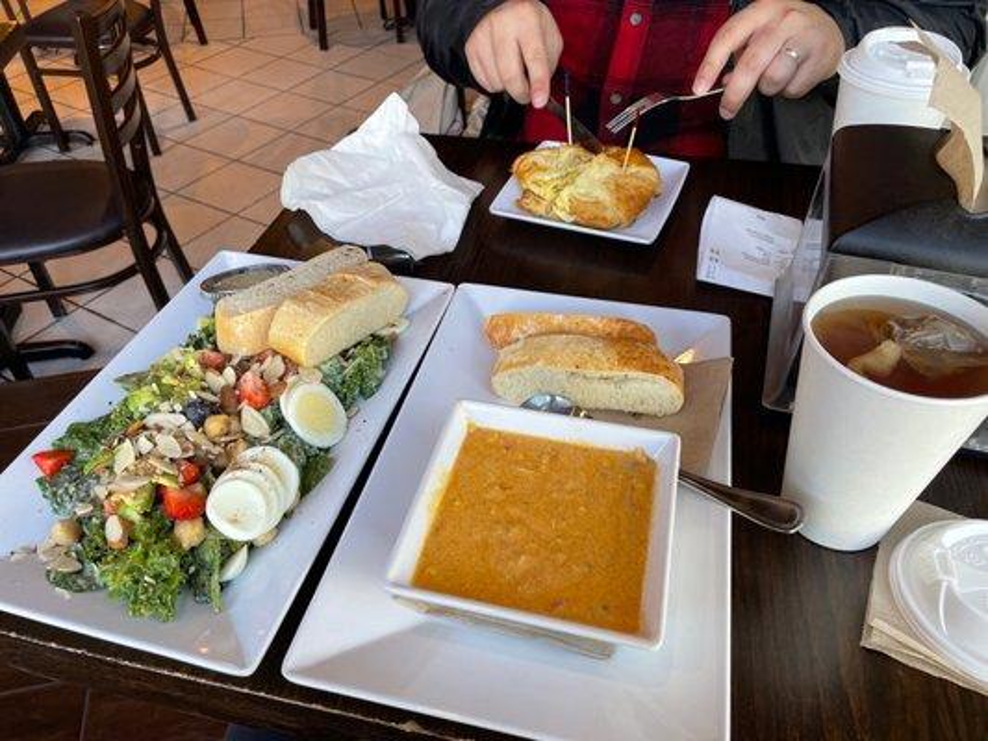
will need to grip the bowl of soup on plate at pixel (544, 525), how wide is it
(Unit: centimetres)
13.7 cm
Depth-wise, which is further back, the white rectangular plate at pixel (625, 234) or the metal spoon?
the white rectangular plate
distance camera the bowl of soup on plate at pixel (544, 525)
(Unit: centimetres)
50.5 cm
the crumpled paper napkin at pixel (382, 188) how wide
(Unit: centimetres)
15.1 cm
